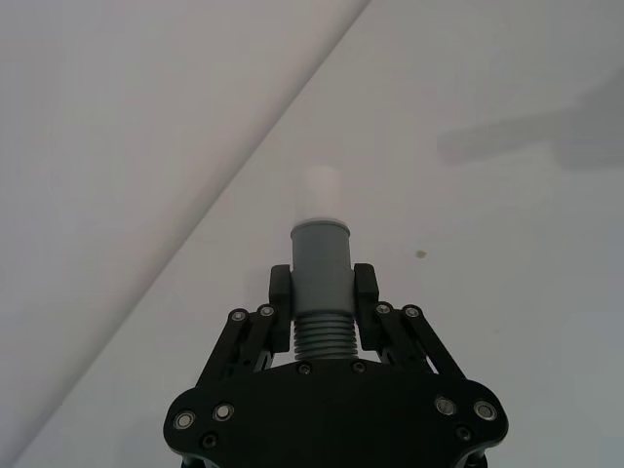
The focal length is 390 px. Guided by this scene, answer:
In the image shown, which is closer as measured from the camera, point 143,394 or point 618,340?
point 618,340

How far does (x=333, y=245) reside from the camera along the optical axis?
6.30 inches

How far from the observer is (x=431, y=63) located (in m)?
0.327

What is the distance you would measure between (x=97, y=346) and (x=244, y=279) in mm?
132

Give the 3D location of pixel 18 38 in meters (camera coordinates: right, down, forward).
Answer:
(-0.142, -0.095, 0.185)

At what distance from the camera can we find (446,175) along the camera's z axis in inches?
10.81

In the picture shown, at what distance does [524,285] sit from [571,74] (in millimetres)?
170

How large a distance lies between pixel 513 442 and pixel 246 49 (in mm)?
311

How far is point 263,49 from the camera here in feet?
1.023

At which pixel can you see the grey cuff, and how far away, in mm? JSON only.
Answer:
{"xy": [322, 254], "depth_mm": 157}

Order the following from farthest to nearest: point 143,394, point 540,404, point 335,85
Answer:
point 335,85, point 143,394, point 540,404

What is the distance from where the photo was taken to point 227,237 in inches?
12.02

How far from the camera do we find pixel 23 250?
232 millimetres

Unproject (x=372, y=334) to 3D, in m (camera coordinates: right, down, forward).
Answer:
(0.023, 0.037, 0.142)

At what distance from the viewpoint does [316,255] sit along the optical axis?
0.515 ft

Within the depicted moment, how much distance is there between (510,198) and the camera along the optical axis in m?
0.251

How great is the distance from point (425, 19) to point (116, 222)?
0.323 meters

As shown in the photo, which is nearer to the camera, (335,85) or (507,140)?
(507,140)
